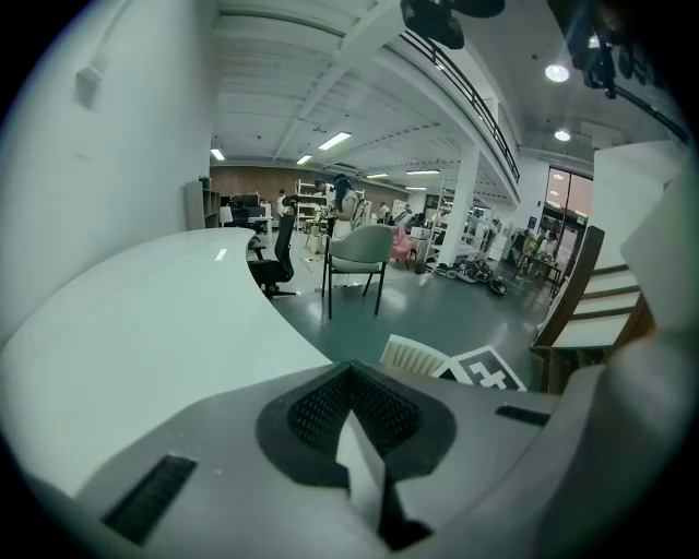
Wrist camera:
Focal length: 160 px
Operator: Does the camera see the point at (433, 284) from a shorter distance than the point at (262, 215)? Yes or no?
Robot: yes
Operator: Tell me the distance between the point at (418, 230) and the point at (386, 174). In metres, please.
Robot: 2.7 m
Operator: Estimate the distance between the camera and the point at (477, 262). In metres, please.
Robot: 3.6 m
Operator: Next: the point at (386, 174) or the point at (418, 230), which is closer to the camera?
Robot: the point at (418, 230)
Operator: Report the depth value at the point at (260, 143). In metres, please.
Robot: 3.4 m
Operator: Now find how far the point at (441, 167) is from the point at (260, 143). In metres, please.
Robot: 5.2 m
Operator: The point at (262, 215) from the point at (477, 262), distance? In metres, please.
Robot: 5.5 m
Operator: What's the camera depth reading for the point at (441, 167)? In metres, please.
Robot: 3.9 m
